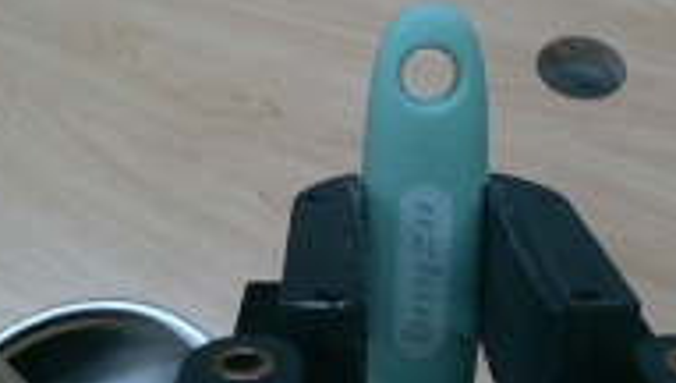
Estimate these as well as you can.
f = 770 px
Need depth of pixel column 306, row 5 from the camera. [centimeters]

I'd estimate 47.1 centimeters.

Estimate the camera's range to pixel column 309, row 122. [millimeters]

The camera is 416 millimeters from pixel column 309, row 122.

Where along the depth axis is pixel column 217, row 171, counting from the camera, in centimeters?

Close to 40.0 centimeters.

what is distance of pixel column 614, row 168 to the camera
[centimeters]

About 38.6 centimeters.

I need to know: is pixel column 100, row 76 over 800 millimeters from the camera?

no

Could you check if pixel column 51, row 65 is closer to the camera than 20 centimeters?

no

